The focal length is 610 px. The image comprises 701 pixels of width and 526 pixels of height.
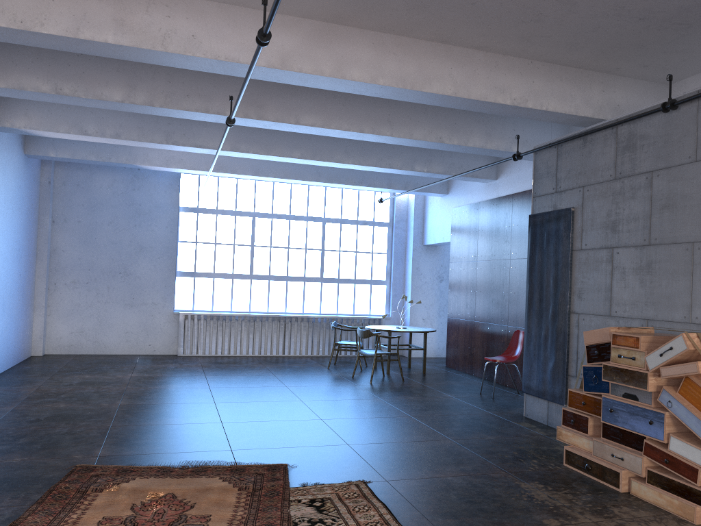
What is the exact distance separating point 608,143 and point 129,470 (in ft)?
17.8

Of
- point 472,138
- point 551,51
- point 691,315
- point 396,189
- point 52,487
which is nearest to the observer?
point 52,487

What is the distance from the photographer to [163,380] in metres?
9.08

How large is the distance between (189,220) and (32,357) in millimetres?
3824

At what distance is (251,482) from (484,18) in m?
4.37

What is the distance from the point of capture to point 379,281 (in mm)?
13710

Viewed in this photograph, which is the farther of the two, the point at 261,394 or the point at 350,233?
the point at 350,233

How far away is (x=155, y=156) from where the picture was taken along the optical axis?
416 inches

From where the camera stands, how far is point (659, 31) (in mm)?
5543

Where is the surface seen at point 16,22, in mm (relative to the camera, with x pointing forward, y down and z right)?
(4818, -2018, -2865)

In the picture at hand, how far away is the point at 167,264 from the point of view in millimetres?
12155

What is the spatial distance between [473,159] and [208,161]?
4.70m

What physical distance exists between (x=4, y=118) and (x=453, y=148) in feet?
19.9

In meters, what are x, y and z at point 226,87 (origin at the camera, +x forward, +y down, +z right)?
(7.12, -2.22, -1.76)

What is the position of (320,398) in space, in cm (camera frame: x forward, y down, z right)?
(813, 164, -74)

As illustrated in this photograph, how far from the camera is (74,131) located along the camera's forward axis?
331 inches

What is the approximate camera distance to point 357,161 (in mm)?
9713

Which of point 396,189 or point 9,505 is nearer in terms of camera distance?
point 9,505

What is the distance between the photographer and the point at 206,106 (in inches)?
278

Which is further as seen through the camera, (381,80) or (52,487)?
(381,80)

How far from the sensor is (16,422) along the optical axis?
20.3 feet

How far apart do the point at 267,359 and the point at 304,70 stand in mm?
7463

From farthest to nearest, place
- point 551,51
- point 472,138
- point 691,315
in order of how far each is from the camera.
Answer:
point 472,138 > point 551,51 > point 691,315
